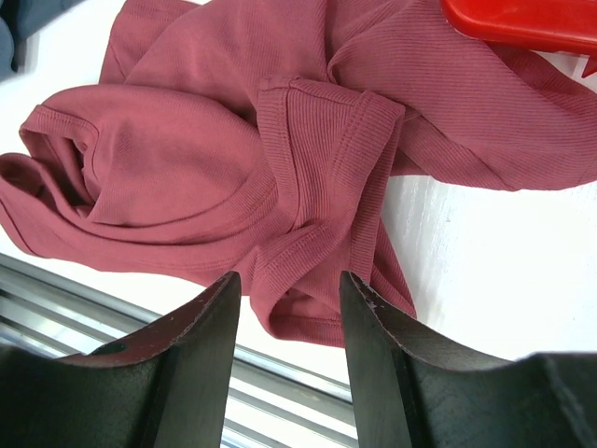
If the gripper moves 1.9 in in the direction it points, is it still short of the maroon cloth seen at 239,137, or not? yes
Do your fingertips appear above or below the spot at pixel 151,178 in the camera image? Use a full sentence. The fingertips appear below the spot at pixel 151,178 in the camera image.
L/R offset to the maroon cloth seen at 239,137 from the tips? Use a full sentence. The left-right offset of the maroon cloth seen at 239,137 with respect to the end effector is 1.3 in to the left.
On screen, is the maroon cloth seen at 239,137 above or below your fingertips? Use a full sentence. The maroon cloth seen at 239,137 appears above the fingertips in the shot.
